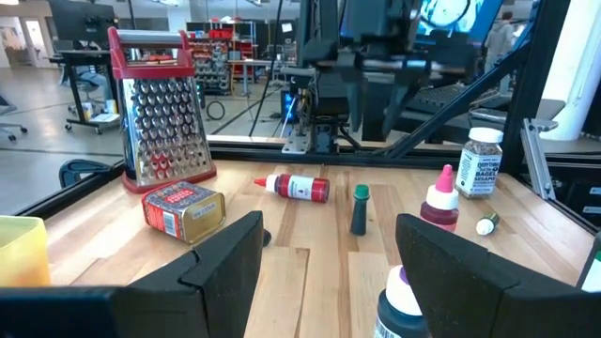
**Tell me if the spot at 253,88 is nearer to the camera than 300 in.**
Yes.

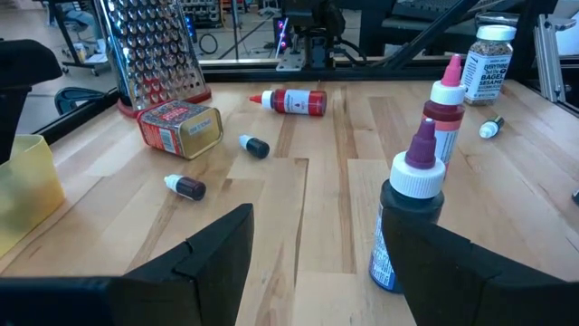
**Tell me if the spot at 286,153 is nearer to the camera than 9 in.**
No.

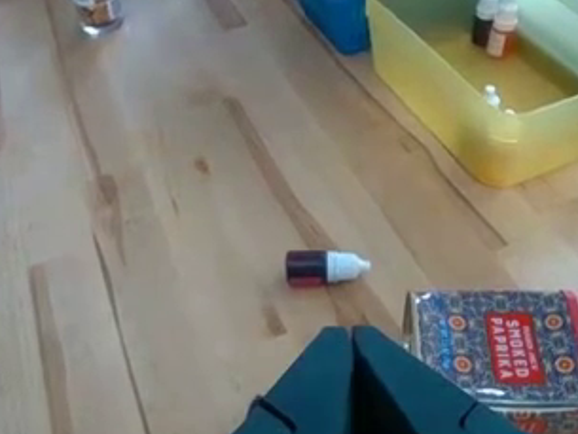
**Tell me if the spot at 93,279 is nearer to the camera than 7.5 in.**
No.

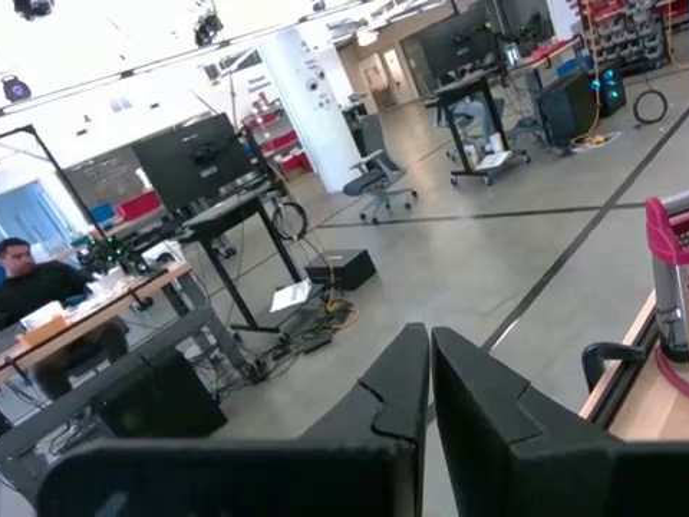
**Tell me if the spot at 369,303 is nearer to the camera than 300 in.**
Yes.

